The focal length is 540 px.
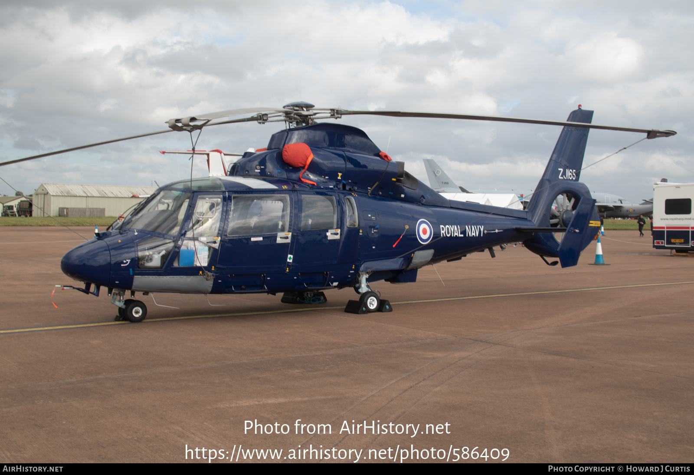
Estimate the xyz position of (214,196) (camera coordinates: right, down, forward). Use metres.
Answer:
(-2.20, -0.68, 8.91)

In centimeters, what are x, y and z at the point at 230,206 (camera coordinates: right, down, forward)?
(-193, -51, 895)

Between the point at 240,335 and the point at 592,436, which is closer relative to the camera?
the point at 592,436

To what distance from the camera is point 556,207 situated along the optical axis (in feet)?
58.3

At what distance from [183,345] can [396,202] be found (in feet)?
17.6

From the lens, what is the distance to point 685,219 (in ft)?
80.5

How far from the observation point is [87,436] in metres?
4.15

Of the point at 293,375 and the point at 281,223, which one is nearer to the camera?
the point at 293,375

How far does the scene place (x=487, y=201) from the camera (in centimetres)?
3384

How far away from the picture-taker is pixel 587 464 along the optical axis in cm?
372

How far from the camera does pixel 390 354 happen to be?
22.9ft

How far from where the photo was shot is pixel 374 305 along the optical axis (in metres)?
10.3

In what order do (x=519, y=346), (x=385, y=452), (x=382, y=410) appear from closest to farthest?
(x=385, y=452)
(x=382, y=410)
(x=519, y=346)

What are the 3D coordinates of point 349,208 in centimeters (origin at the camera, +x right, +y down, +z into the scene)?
(4, -55, 1011)

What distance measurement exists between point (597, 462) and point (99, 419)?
154 inches

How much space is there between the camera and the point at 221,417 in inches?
181

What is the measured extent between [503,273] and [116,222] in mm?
13071

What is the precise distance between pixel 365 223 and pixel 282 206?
1727 millimetres

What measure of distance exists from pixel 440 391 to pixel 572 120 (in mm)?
10338

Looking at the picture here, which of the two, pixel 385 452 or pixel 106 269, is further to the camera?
pixel 106 269

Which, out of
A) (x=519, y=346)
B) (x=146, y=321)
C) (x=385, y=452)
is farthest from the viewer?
(x=146, y=321)

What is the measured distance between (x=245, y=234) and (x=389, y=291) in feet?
19.7

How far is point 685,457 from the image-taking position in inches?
150
